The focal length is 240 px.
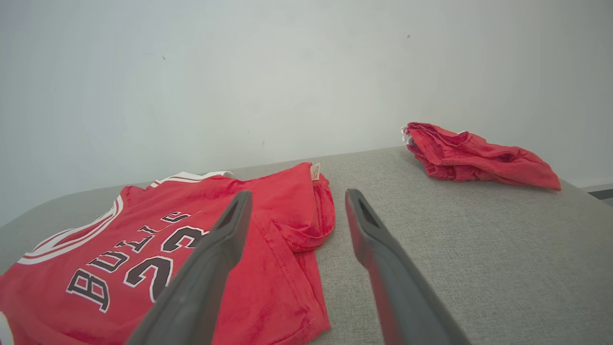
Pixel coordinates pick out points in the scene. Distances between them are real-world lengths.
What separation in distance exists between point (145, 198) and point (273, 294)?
0.310 meters

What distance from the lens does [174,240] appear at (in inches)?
10.85

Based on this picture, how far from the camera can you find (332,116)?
1.988ft

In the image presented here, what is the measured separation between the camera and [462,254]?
8.75 inches

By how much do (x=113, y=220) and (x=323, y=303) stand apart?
0.342m

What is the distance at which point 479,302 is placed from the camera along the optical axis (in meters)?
0.184

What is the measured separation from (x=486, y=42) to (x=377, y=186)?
0.489m

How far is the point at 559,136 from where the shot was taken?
60.3 cm

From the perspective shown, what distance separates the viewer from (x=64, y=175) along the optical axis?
2.299ft

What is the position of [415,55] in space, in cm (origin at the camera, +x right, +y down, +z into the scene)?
(25.3, -31.2, 53.7)

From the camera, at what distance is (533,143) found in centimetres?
61.5

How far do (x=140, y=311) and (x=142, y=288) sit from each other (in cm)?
2.2

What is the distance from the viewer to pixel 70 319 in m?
0.206

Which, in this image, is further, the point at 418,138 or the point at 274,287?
the point at 418,138

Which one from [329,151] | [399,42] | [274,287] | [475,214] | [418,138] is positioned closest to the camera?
[274,287]

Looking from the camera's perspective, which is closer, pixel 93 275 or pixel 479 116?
pixel 93 275

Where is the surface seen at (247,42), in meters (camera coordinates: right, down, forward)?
(-0.136, -0.337, 0.531)

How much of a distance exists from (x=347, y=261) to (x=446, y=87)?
554 mm

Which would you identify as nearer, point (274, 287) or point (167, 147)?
point (274, 287)

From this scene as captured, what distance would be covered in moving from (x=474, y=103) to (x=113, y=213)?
0.809 metres

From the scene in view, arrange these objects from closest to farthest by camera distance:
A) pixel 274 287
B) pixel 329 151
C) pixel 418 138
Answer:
1. pixel 274 287
2. pixel 418 138
3. pixel 329 151

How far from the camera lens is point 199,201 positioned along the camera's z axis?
35.9 cm

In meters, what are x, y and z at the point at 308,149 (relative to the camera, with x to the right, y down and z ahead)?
(0.003, -0.111, 0.648)
